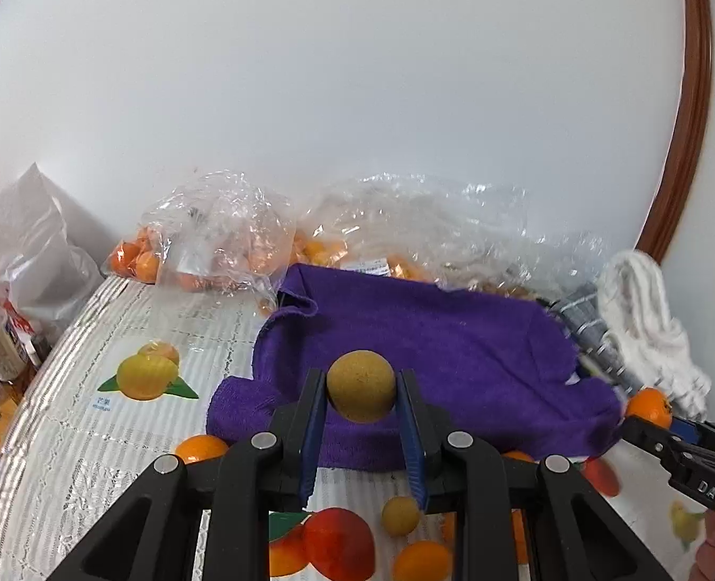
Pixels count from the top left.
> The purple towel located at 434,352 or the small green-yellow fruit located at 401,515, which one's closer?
small green-yellow fruit
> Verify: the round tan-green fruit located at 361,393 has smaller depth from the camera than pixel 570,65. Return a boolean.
true
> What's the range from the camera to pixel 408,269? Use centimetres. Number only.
39.1
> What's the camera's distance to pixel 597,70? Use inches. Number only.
13.0
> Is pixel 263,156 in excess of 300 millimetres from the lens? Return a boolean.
true
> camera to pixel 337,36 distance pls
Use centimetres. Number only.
31.0
